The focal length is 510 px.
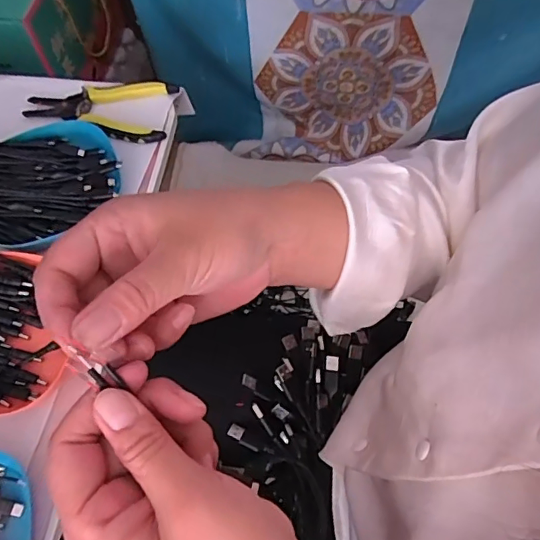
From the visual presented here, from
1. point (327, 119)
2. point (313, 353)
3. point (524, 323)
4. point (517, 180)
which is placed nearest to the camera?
point (524, 323)

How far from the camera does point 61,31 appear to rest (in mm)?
839

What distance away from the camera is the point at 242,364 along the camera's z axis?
1.520 feet

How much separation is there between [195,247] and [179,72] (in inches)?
30.09

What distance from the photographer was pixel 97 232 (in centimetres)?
23.8

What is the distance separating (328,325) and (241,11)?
0.611 meters

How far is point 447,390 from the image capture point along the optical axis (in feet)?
0.880

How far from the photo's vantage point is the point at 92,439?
21.0cm

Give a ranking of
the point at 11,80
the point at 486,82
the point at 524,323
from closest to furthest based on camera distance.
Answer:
the point at 524,323
the point at 11,80
the point at 486,82

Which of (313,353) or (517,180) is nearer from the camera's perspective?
(517,180)

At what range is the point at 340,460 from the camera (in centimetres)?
33.8

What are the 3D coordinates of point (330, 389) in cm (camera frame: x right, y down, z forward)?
(5.4, 10.7, 45.4)

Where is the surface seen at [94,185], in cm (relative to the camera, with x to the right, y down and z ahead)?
(-17.2, -8.2, 49.8)

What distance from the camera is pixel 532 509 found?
20.2 cm

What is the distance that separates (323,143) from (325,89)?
105 millimetres

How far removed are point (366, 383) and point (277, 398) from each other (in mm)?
112

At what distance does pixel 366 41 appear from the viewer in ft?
2.600

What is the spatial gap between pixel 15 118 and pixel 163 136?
0.563 feet

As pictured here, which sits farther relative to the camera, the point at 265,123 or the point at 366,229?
the point at 265,123

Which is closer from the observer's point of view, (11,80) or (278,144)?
(11,80)

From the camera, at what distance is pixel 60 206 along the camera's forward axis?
1.585ft

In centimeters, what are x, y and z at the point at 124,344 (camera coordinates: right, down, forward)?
(-6.4, 3.3, 22.5)

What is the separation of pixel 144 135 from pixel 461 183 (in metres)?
0.344
